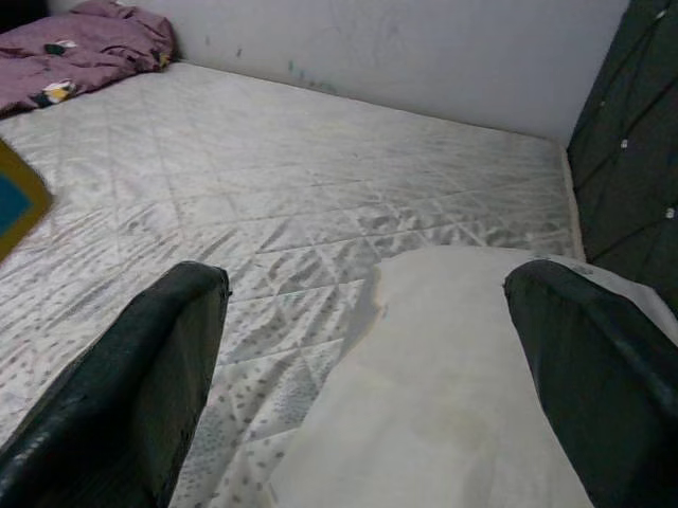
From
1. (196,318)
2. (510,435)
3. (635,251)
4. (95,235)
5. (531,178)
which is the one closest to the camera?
(196,318)

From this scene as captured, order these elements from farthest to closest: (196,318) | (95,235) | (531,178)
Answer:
(531,178) → (95,235) → (196,318)

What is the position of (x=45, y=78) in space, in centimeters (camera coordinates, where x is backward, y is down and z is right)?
(-114.5, -45.2, -78.2)

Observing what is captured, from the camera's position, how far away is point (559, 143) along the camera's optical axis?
3.737 ft

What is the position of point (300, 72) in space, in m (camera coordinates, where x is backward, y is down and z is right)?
(-1.344, -0.551, -0.121)

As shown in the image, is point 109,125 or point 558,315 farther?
point 109,125

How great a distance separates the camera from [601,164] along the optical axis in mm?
800

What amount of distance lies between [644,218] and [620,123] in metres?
0.295

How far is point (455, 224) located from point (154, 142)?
2.205 feet

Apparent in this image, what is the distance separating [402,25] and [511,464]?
3.836 ft

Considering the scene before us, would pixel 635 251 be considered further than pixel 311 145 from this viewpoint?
No

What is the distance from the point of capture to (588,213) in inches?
30.96

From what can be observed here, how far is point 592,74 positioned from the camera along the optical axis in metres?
1.037

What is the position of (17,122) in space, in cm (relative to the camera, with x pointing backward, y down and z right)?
(-98.2, -28.8, -73.3)

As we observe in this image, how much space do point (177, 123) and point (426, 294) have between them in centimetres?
86.5

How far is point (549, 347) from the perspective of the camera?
3.39 inches

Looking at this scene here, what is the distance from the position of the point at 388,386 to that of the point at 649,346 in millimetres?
278

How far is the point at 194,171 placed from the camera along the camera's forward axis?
0.862 meters

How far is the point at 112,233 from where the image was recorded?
680 mm

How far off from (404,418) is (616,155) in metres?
0.680

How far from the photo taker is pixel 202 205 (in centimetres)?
76.6

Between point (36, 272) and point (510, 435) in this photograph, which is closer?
point (510, 435)

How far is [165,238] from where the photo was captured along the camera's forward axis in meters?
0.681
